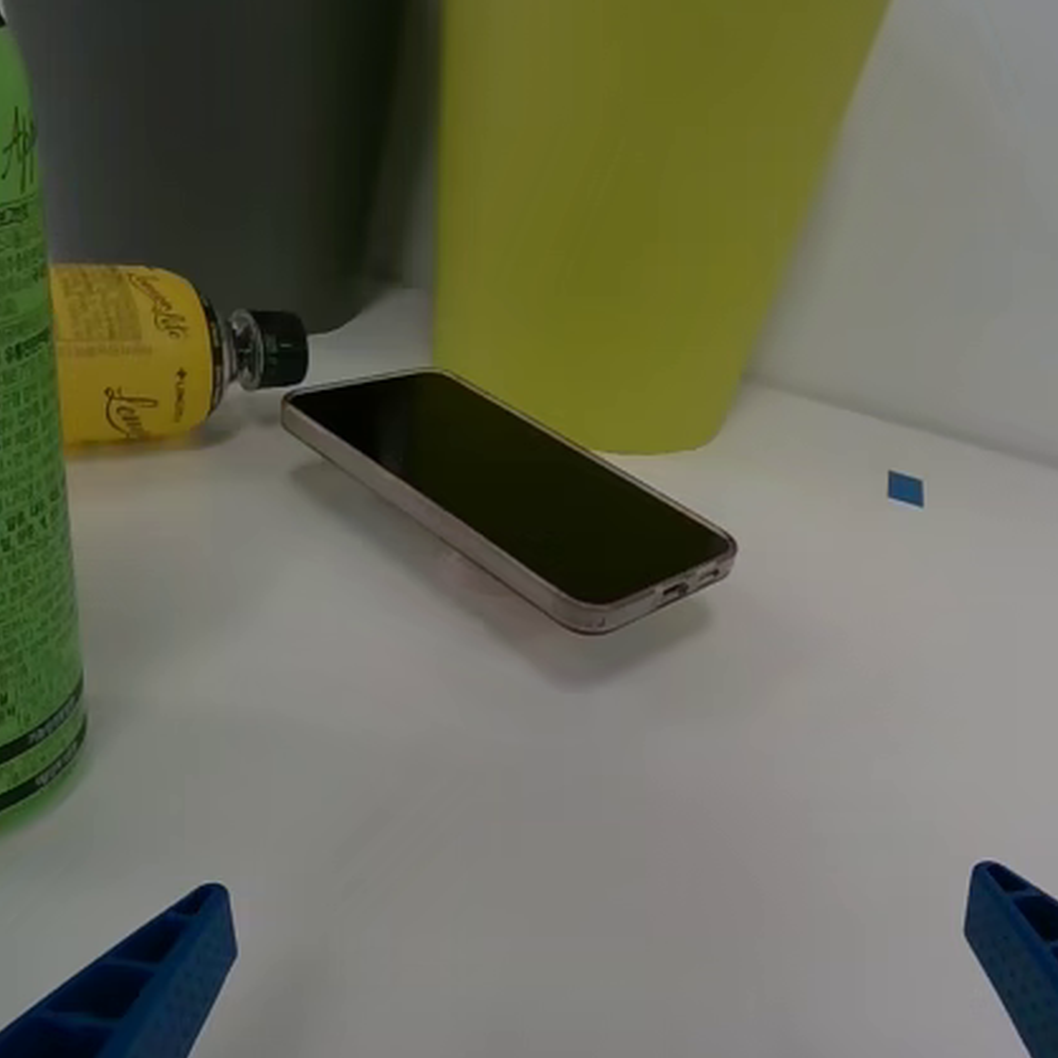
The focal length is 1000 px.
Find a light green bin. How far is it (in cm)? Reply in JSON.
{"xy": [659, 135], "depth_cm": 39.0}
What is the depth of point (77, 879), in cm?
21.7
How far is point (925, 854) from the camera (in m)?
0.28
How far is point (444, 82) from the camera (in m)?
0.43
